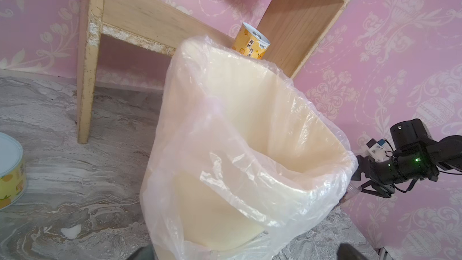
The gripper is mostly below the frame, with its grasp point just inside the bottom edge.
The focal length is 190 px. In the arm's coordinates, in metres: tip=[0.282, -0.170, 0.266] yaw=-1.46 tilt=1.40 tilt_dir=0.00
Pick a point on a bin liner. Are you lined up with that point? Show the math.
Bin liner: at (252, 165)
Going straight down, the gripper lands: below the picture
Error right in the picture ≈ 0.000 m
Error up in the picture ≈ 0.051 m
Picture right, in the arm's axes = (cos(yaw), sin(yaw)) = (cos(-1.46), sin(-1.46)) = (0.111, -0.994)
Picture up, in the arm's axes = (-sin(yaw), cos(yaw)) = (0.994, 0.111)
Move = error right · picture right + error up · picture up = 0.000 · (0.111, -0.994) + 0.051 · (0.994, 0.111) = (0.051, 0.006) m
New position = tip + move = (0.282, -0.170) + (0.051, 0.006) = (0.333, -0.164) m
Distance to move = √(0.051² + 0.006²) = 0.051 m
Lined up (within 0.02 m)? 0.051 ≥ 0.02, so no
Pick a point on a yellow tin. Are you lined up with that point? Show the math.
Yellow tin: at (252, 43)
Going straight down, the gripper lands: below the picture
Error right in the picture ≈ 0.011 m
Error up in the picture ≈ 0.404 m
Picture right, in the arm's axes = (cos(yaw), sin(yaw)) = (cos(-1.46), sin(-1.46)) = (0.111, -0.994)
Picture up, in the arm's axes = (-sin(yaw), cos(yaw)) = (0.994, 0.111)
Move = error right · picture right + error up · picture up = 0.011 · (0.111, -0.994) + 0.404 · (0.994, 0.111) = (0.403, 0.034) m
New position = tip + move = (0.282, -0.170) + (0.403, 0.034) = (0.685, -0.136) m
Distance to move = √(0.403² + 0.034²) = 0.404 m
Lined up (within 0.02 m)? 0.404 ≥ 0.02, so no
